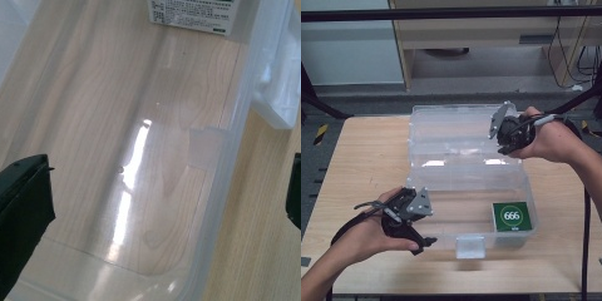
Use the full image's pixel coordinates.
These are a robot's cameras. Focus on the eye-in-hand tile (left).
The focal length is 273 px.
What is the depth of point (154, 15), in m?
0.248
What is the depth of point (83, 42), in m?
0.269
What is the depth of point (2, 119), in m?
0.261
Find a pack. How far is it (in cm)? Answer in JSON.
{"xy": [191, 15], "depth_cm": 23.4}
